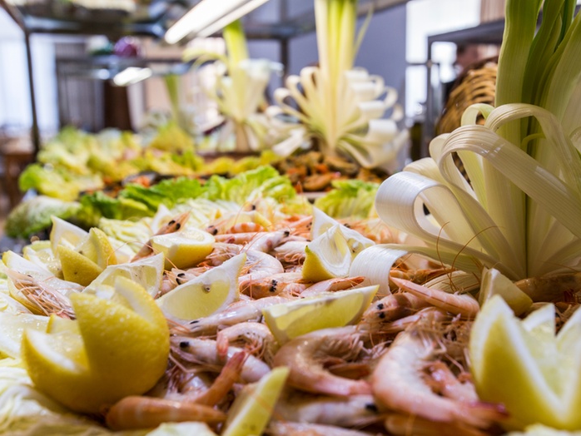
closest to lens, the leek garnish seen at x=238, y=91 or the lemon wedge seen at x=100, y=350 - the lemon wedge
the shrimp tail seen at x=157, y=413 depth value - 433 millimeters
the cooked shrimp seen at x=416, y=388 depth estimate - 428 millimeters
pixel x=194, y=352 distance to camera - 477 millimeters
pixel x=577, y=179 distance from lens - 501 millimeters
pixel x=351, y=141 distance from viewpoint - 1038 millimeters
